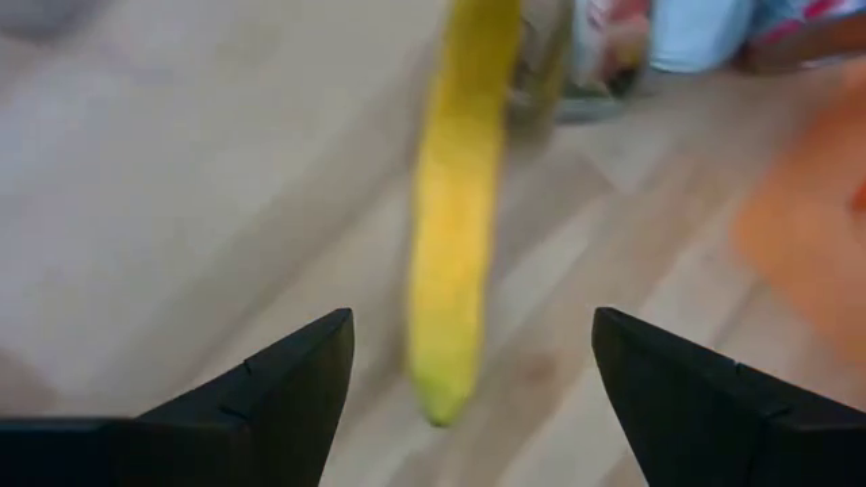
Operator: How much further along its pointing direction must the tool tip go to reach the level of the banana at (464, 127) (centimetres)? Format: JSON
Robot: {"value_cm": 10.8}
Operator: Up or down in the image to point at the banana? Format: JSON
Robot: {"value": "up"}
